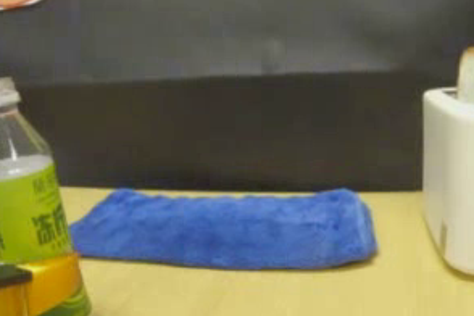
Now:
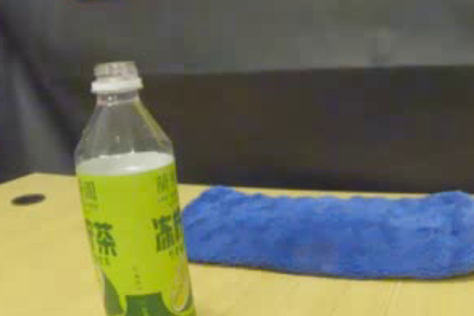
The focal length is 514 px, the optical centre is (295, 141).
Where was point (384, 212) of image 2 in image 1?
[273, 209]
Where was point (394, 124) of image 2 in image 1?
[284, 128]
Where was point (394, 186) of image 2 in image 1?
[286, 186]
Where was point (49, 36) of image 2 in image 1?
out of view
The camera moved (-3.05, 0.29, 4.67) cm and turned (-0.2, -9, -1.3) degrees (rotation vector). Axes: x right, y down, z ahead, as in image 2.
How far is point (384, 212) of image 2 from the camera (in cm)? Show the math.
Same point in image 1: (273, 209)
Lens distortion: too large to triangulate
Depth by eye ≈ 53.7 cm
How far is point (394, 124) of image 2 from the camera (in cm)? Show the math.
Same point in image 1: (284, 128)
Lens distortion: small
Without the rotation = (284, 128) rotated by (0.2, 9, 1.3) degrees = (365, 127)
Disparity in x = 365 − 394 = -29 px
Pixels from centre = 365 − 295 = 70 px
Depth = (focal length × move right − pixels from centre × move ahead) / disparity = (514 × (-3.05) − 70 × 4.67) / (-29) = (-1567.7 − 326.9) / (-29) = -1894.6 / (-29) = 65.3 cm
